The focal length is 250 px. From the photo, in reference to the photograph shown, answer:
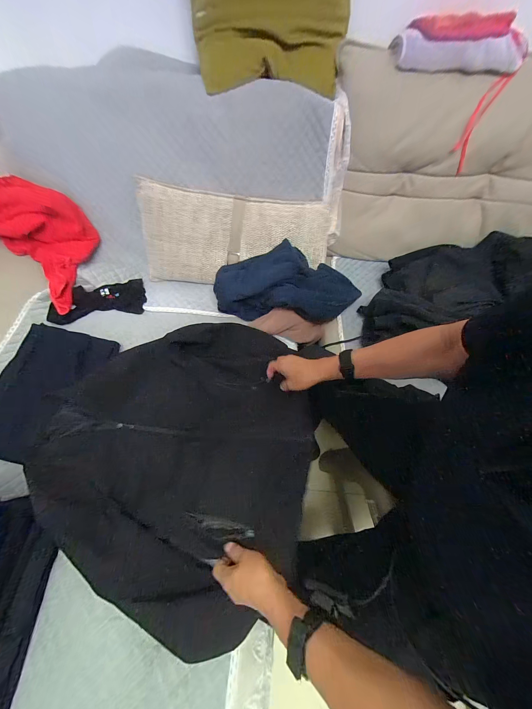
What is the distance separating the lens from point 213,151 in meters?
0.76

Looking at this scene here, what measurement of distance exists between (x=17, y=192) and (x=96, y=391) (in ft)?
2.27

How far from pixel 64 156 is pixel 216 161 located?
1.552 feet

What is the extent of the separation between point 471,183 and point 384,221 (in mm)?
265

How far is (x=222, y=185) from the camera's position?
2.664 feet

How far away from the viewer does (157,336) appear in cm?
80.9

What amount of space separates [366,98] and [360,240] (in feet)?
1.27

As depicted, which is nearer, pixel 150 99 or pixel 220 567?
pixel 220 567

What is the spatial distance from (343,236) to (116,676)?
128.2 centimetres

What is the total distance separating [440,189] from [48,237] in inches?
52.76

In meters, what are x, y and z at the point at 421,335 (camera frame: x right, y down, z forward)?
(0.262, -0.032, 0.417)

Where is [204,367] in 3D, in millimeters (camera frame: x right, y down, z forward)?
(-179, 38, 723)

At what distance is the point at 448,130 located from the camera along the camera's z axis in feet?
2.42

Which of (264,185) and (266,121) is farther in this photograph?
(264,185)

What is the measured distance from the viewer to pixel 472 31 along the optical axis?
655 mm

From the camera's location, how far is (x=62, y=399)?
2.094 feet

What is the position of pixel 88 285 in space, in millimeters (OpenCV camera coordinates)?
(-620, -243, 870)

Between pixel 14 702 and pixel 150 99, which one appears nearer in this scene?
pixel 14 702

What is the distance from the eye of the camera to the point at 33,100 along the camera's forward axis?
0.71 m

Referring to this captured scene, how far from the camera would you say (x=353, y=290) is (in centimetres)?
85.1

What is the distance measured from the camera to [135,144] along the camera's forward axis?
751mm
